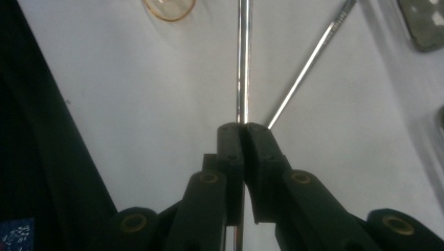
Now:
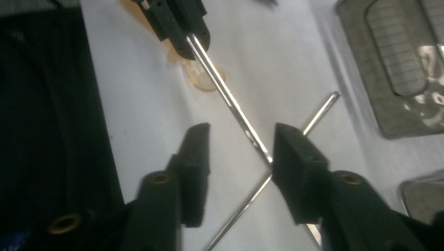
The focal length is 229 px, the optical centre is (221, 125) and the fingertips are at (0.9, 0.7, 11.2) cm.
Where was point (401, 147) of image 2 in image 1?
[441, 62]
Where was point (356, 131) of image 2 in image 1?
[379, 47]
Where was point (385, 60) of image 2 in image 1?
out of view
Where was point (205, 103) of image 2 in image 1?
[176, 38]
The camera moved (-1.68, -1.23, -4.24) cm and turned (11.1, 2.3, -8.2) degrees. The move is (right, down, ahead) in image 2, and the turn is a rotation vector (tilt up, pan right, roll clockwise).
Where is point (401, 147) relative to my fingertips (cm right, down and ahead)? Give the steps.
Same point in image 1: (441, 62)
Lens distortion: small
With the camera's turn undone = (441, 62) rotated by (-11.1, -2.3, 8.2) degrees = (423, 138)
Disparity in x = 423 - 401 = 22 px
Pixels from centre = 423 - 221 = 202 px
Depth = (focal length × move right - pixels from centre × move ahead) / disparity = (229 × (-1.68) - 202 × (-4.24)) / 22 = (-384.72 - (-856.48)) / 22 = 471.76 / 22 = 21.4 cm
Right of the camera ≈ 17.0 cm
Down from the camera ≈ 2.1 cm
Offset = (right, down, depth) - fingertips = (17.0, 2.1, 21.4) - (0.9, 0.7, 11.2) = (16.1, 1.4, 10.2) cm
If I closed now, would that point be between the fingertips? no
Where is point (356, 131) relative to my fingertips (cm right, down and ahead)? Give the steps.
Same point in image 1: (379, 47)
Lens distortion: small
With the camera's turn undone = (379, 47) rotated by (-11.1, -2.3, 8.2) degrees = (366, 116)
Disparity in y = 116 - 131 = -15 px
Pixels from centre = 116 - 125 = -9 px
Depth = (focal length × move down - pixels from centre × move ahead) / disparity = (229 × (-1.23) - (-9) × (-4.24)) / (-15) = (-281.67 - 38.16) / (-15) = -319.83 / (-15) = 21.3 cm
Right of the camera ≈ 12.7 cm
Down from the camera ≈ 0.5 cm
Offset = (right, down, depth) - fingertips = (12.7, 0.5, 21.3) - (0.9, 0.7, 11.2) = (11.8, -0.2, 10.1) cm
If I closed now, would that point be between the fingertips? no
